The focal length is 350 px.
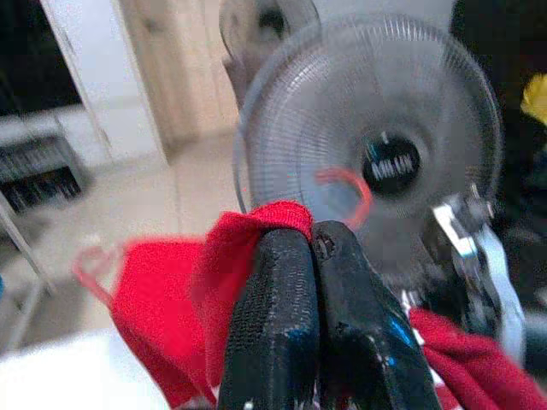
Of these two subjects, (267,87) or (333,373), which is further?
(267,87)

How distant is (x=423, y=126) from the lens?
0.532 metres

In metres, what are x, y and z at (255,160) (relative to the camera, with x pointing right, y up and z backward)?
(-0.034, 0.071, -0.546)

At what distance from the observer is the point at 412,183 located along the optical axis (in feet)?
1.845

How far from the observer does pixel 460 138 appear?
530 millimetres

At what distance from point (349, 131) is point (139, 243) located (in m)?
0.379

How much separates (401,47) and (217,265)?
502mm

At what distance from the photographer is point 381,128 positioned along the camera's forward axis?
1.758 feet

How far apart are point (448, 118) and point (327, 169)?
0.648 ft

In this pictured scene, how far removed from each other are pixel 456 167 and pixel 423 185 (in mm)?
57

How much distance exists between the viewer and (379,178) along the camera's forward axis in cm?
55.7

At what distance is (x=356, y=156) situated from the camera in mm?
546

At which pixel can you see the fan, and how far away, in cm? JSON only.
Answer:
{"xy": [376, 144], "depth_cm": 54.3}

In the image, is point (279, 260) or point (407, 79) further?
point (407, 79)

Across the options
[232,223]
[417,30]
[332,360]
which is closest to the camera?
[332,360]

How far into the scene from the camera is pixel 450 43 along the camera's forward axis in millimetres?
479

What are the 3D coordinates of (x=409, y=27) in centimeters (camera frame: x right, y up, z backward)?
(18.6, 24.8, -47.9)

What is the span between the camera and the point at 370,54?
49.6cm
